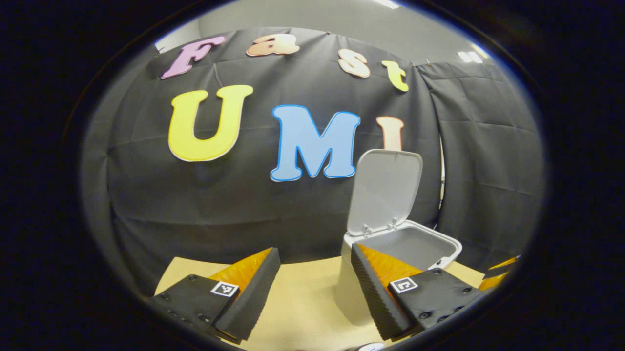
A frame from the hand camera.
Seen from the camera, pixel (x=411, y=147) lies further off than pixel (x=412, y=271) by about 68.9cm.
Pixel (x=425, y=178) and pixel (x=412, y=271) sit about 88.6cm from each other.
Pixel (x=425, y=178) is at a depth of 73.0cm.
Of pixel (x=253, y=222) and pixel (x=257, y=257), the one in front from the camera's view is pixel (x=257, y=257).
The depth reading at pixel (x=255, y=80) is 52.2cm.
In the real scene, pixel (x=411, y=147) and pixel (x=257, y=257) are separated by 94.6cm, point to point.
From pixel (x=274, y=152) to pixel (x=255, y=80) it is 39.5cm.
